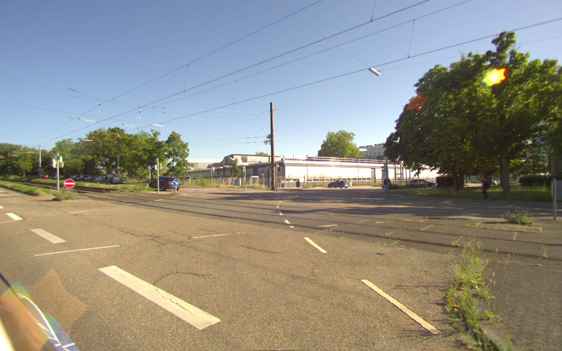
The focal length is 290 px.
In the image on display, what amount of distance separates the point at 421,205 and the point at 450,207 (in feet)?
6.22

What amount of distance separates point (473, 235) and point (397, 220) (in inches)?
117

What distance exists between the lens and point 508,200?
20609 millimetres

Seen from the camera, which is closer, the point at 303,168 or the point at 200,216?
the point at 200,216

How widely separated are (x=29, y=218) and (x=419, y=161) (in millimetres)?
28579

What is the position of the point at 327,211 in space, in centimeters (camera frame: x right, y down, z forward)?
(233, 164, 1325)

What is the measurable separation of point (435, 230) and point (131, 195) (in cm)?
2551

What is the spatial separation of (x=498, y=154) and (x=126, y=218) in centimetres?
2559

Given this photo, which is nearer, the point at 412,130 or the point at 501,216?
the point at 501,216

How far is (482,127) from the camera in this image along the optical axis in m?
23.6

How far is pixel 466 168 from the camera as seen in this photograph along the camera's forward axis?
24.8m

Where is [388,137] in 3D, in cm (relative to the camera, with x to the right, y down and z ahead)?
(1159, -368, 3015)

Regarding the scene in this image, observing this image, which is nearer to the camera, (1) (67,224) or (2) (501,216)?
(1) (67,224)

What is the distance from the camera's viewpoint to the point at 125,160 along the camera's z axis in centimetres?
6675

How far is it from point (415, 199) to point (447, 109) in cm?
864

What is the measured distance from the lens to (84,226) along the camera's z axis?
384 inches

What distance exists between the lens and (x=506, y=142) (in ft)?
72.0

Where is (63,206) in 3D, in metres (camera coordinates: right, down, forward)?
(-12.37, 1.78, 16.94)

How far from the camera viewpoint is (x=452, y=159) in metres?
29.2

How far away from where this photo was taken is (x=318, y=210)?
1374cm

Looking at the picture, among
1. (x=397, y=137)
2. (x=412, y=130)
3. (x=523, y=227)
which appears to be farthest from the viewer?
(x=397, y=137)

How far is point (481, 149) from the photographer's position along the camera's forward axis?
23110mm

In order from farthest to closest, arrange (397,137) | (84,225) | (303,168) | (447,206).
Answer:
(303,168) > (397,137) > (447,206) > (84,225)
